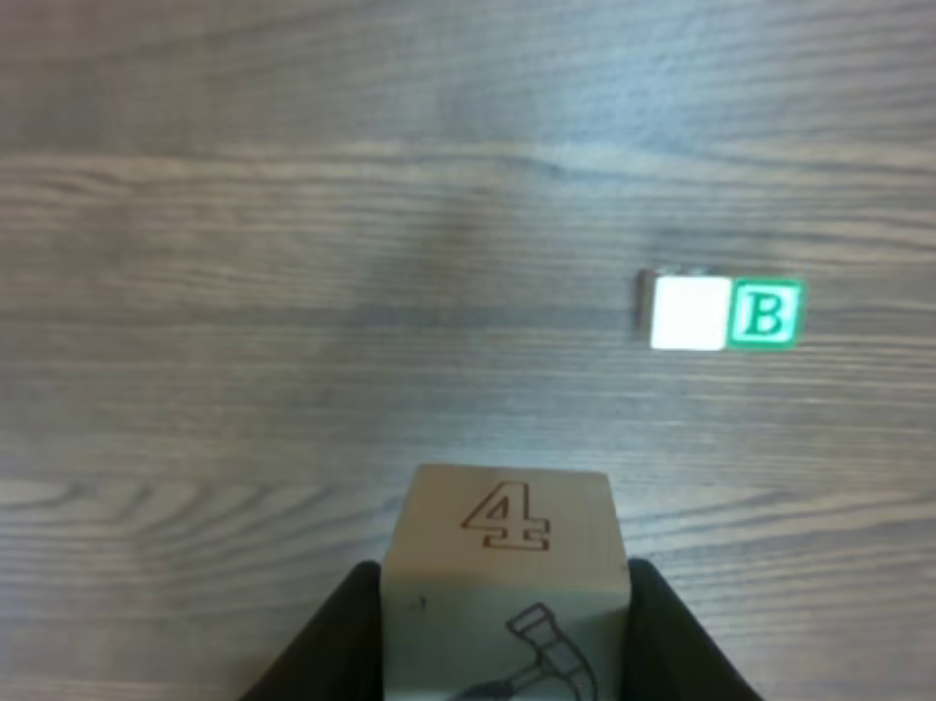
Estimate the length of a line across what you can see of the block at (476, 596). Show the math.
True span ≈ 3.0 cm
Opposite edges: (381, 596), (629, 596)
Span in the image = 629 − 381 = 248 px
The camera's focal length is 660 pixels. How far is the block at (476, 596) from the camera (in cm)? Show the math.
Depth = focal length × true span ÷ span in the image = 660 × 3.0 ÷ 248 = 8.0 cm
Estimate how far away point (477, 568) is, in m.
0.080
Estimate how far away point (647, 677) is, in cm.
7.1
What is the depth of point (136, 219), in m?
0.301
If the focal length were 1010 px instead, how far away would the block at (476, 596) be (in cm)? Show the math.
Depth = focal length × true span ÷ span in the image = 1010 × 3.0 ÷ 248 = 12.2 cm
